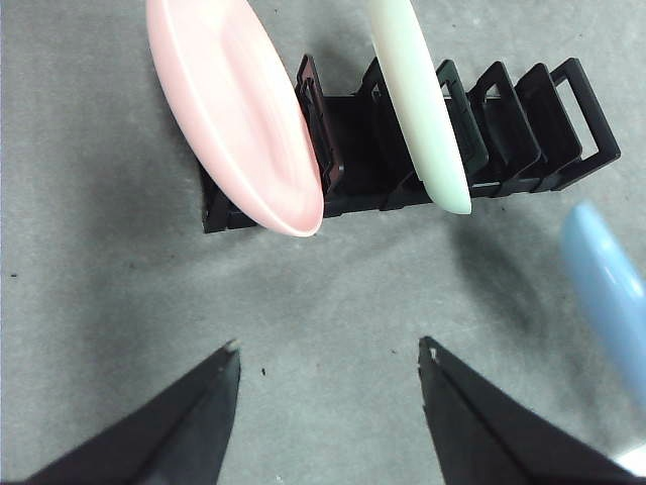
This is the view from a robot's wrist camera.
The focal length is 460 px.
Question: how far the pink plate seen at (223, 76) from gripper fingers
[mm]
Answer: 257 millimetres

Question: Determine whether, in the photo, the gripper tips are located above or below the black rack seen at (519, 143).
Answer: below

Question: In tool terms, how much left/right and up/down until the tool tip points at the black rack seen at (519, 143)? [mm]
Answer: 182 millimetres to the right, then 4 millimetres up

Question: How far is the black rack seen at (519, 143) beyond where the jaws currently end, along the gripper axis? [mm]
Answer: 348 millimetres

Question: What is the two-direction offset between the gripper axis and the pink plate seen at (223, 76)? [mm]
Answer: 76 millimetres to the left, then 68 millimetres up

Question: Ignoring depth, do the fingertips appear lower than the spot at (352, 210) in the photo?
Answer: yes

